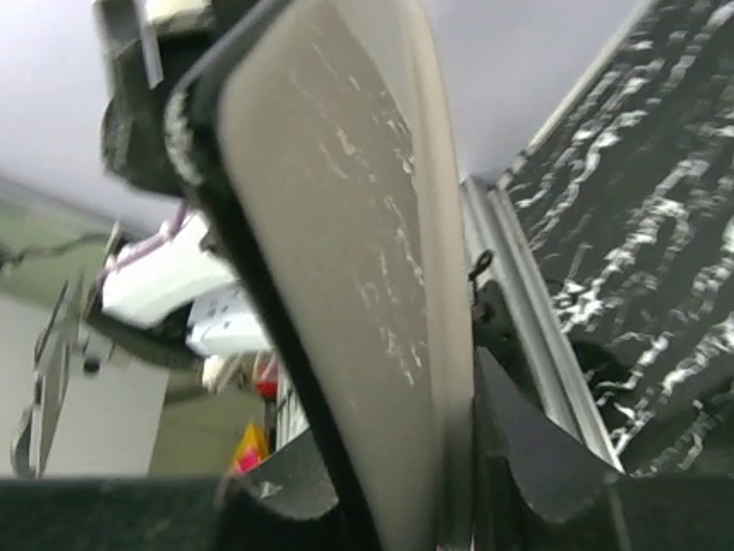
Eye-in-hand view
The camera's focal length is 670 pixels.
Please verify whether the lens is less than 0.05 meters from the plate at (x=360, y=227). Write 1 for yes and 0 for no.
0
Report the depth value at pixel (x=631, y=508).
roughly 0.031 meters
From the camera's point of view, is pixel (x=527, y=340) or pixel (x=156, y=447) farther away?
pixel (x=156, y=447)
